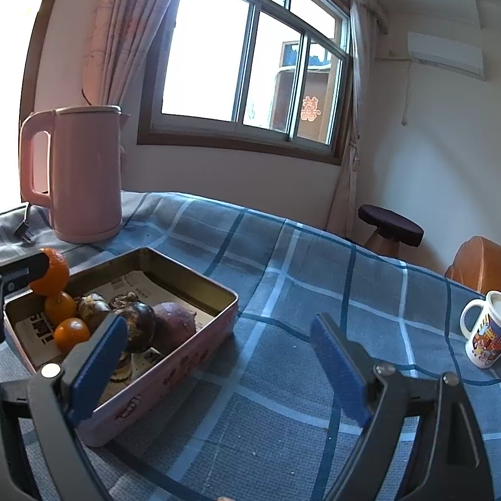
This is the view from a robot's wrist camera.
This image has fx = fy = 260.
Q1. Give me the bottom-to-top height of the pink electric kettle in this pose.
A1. approx. 20.2 centimetres

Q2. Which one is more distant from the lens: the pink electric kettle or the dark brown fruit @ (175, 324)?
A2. the pink electric kettle

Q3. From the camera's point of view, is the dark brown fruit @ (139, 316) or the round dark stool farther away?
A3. the round dark stool

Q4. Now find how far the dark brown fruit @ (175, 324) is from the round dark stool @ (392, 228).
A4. approx. 200.8 centimetres

